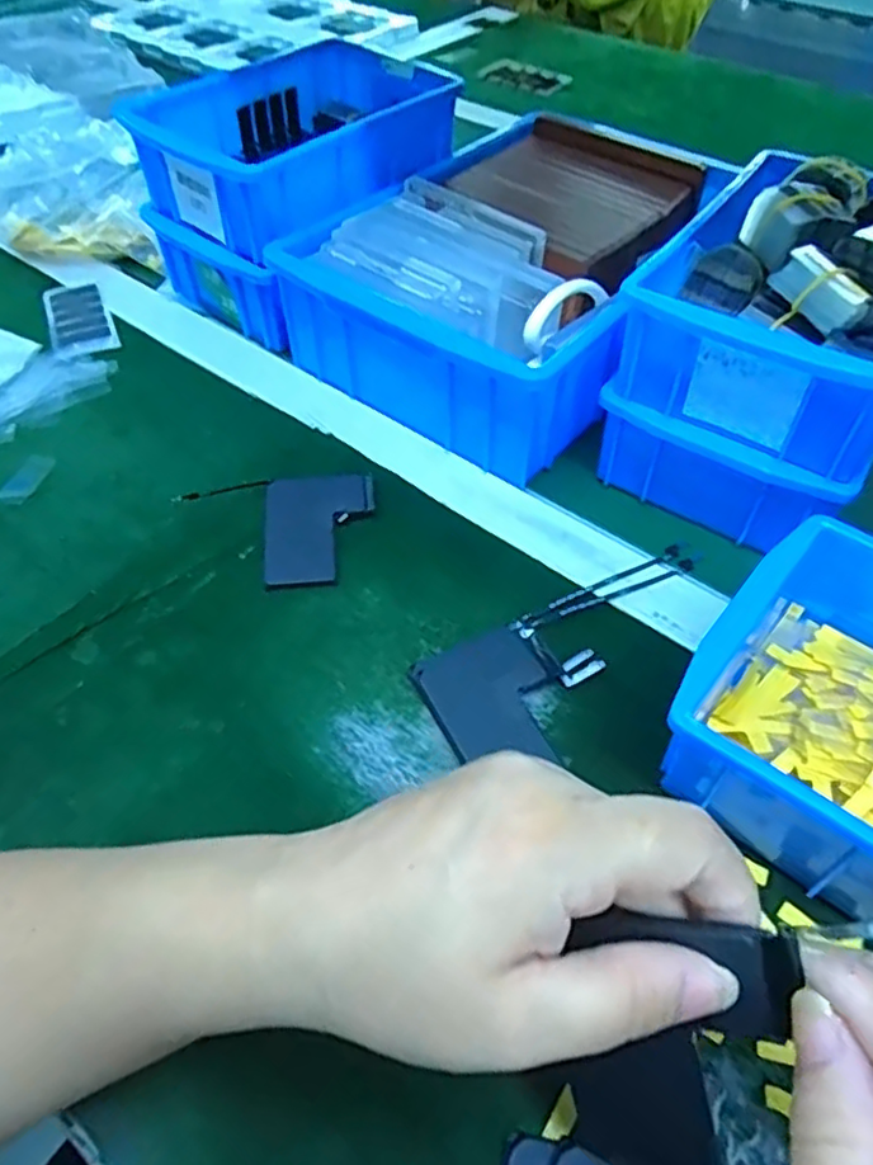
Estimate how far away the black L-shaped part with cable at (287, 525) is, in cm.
40.6
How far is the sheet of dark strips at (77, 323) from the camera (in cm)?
54.0
